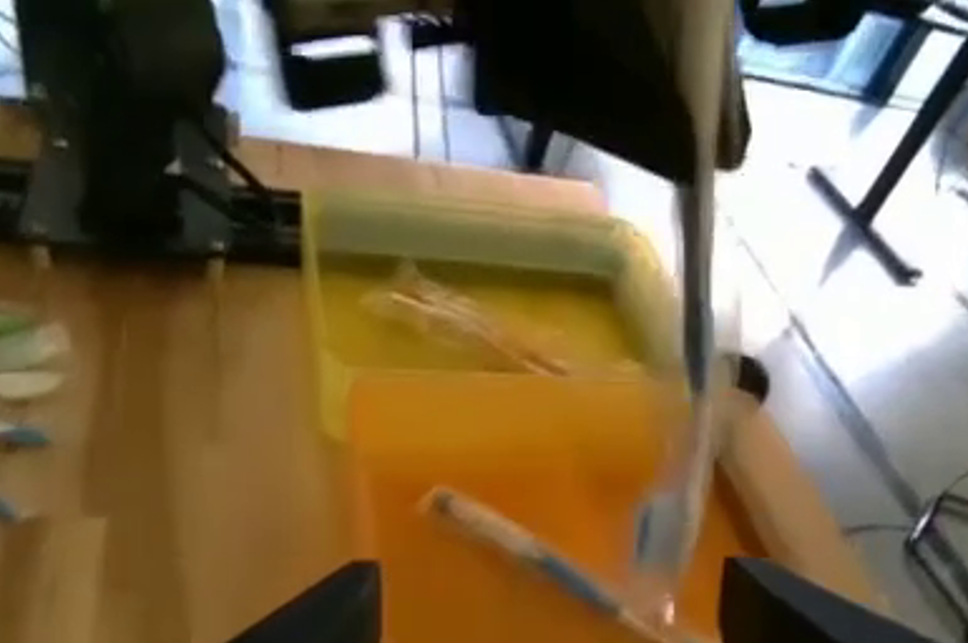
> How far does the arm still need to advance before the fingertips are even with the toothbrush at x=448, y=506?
31.0 cm
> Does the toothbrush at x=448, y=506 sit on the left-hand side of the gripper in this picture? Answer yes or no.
yes
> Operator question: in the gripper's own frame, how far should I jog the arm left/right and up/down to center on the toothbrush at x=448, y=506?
left by 3.3 cm and down by 13.1 cm
